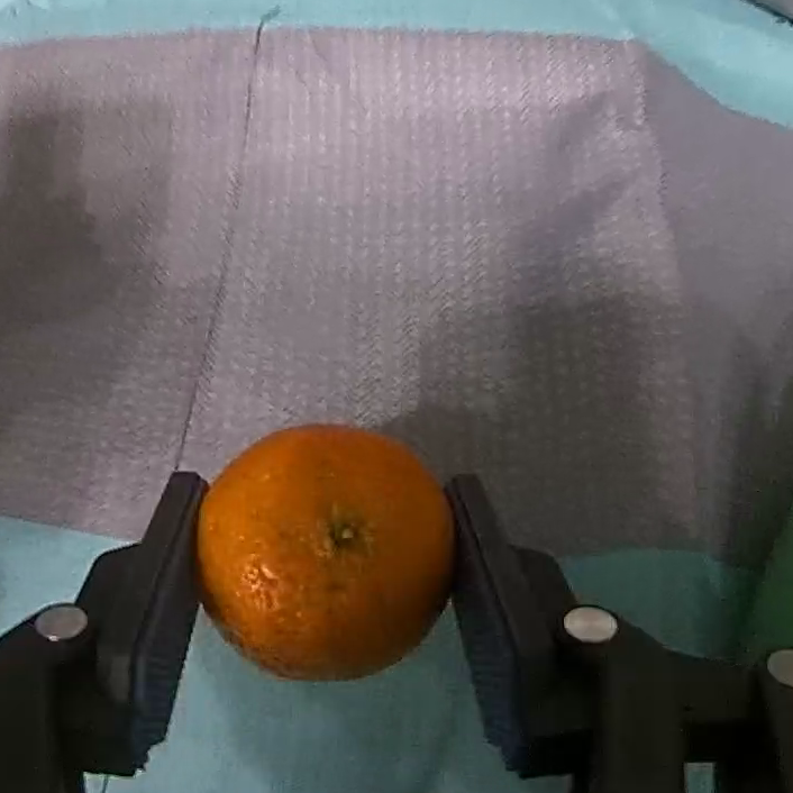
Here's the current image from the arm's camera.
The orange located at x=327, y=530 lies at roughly 92 millimeters from the camera.
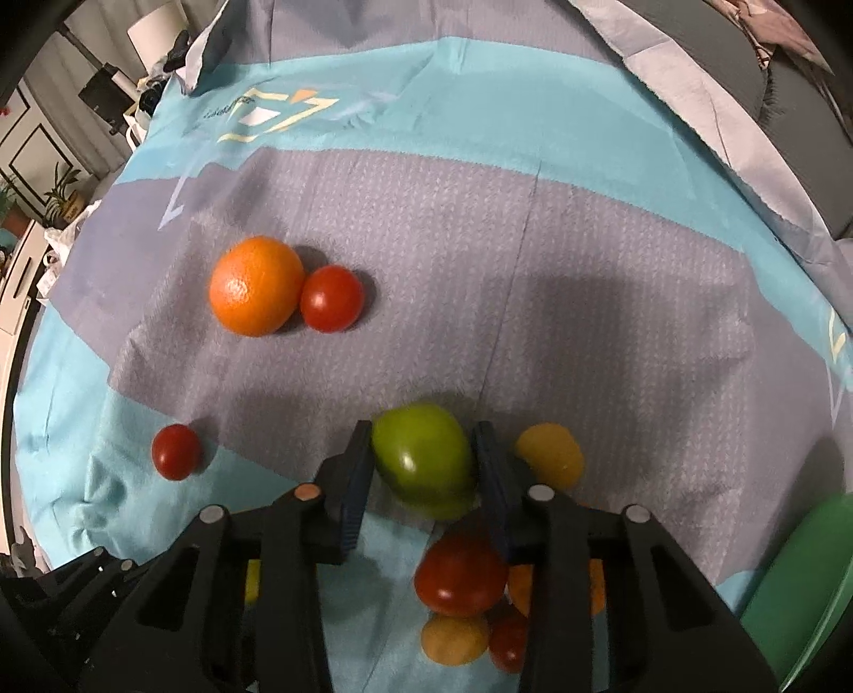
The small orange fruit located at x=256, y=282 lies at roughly 114 millimeters from the camera.
